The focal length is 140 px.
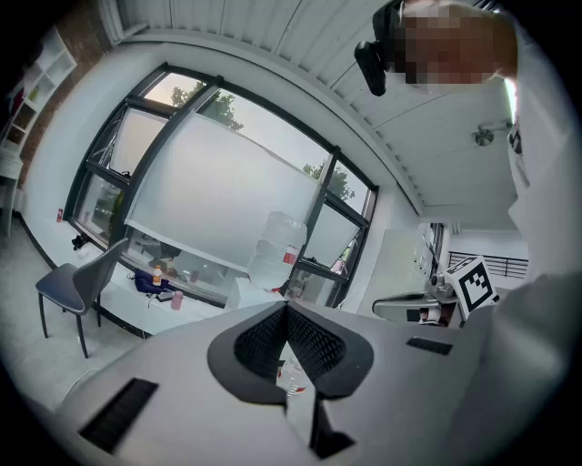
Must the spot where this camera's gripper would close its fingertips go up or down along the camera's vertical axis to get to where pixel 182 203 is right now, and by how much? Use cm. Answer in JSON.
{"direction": "up", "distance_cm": 33.0}

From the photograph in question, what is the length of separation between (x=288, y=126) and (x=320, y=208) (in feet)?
3.506

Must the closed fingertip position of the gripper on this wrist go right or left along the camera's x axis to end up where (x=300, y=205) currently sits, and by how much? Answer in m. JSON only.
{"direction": "right", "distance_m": 0.131}

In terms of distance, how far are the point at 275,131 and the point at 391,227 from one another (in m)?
1.946

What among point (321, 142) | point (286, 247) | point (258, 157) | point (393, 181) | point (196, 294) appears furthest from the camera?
point (393, 181)

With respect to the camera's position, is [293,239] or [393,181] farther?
[393,181]

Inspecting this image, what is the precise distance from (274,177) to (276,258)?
0.929 m

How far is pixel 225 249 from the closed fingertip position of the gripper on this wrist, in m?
1.221

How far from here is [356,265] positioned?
1.755 meters

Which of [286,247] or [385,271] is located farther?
[385,271]

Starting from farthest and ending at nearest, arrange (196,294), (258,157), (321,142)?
(321,142), (258,157), (196,294)

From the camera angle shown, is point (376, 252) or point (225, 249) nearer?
point (225, 249)

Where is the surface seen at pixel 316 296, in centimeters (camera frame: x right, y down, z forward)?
(38.0, 82.1, 173.4)

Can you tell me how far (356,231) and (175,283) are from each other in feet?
7.413

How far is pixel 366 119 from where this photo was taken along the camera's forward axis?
1280 mm

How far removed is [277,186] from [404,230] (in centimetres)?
153.5

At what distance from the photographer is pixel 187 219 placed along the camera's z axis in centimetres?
105.1

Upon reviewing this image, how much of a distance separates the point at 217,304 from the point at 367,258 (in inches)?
71.47

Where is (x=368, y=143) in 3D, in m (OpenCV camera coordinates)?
(1.032, -1.166, 1.415)

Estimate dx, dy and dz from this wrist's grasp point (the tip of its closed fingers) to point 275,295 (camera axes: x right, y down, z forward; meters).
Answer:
(-0.077, 0.306, 0.670)

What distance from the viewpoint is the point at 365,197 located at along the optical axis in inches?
78.79

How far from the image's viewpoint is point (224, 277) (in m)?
1.232

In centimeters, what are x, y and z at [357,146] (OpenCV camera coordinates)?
(92.1, -115.5, 151.4)

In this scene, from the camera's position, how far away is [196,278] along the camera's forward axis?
113.0 centimetres

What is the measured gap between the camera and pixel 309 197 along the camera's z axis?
4.908 feet

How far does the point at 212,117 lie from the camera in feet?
3.449

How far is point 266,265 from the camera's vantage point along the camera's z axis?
729mm
